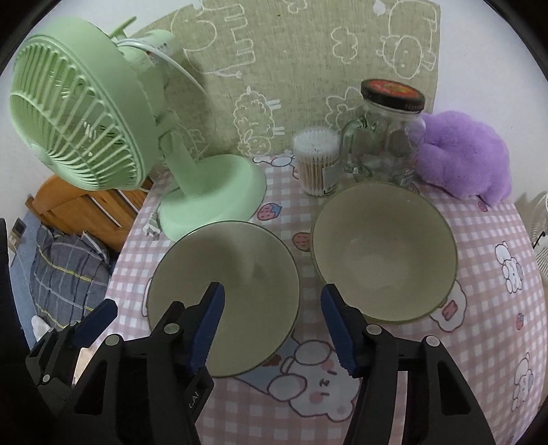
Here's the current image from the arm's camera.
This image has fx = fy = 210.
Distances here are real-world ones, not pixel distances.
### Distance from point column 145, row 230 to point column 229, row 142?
roughly 20.1 centimeters

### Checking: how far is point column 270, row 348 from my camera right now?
roughly 12.0 centimeters

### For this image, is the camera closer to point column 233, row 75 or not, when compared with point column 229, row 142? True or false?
true

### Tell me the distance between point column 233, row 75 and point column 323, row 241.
roughly 25.6 centimeters

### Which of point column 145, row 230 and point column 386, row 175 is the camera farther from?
point column 145, row 230

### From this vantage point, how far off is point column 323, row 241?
roughly 16.2 centimeters

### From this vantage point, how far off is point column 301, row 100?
roughly 25.8 centimeters

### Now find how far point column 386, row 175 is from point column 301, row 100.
roughly 16.0 centimeters

